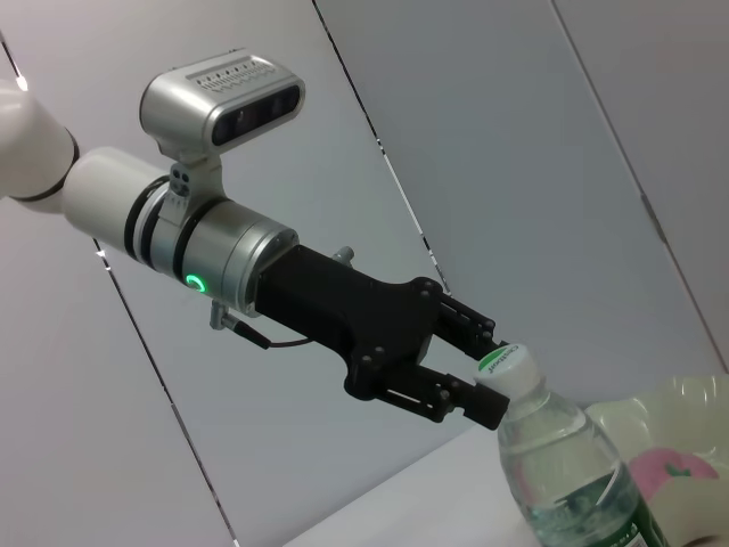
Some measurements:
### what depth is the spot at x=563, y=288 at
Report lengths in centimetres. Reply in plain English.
The distance between the lens and the spot at x=563, y=288 is 76.4 cm.

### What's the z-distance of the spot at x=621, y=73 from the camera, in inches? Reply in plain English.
The distance from the camera to the spot at x=621, y=73 is 23.0 in.

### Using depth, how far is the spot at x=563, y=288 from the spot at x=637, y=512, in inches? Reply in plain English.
As the crow flies, the spot at x=563, y=288 to the spot at x=637, y=512 is 16.8 in.

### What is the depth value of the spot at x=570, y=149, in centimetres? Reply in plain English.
In camera coordinates, the spot at x=570, y=149 has a depth of 67.0 cm.

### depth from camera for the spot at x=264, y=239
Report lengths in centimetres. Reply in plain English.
From the lens, the spot at x=264, y=239 is about 37.6 cm away.

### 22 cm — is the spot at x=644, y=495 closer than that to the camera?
no

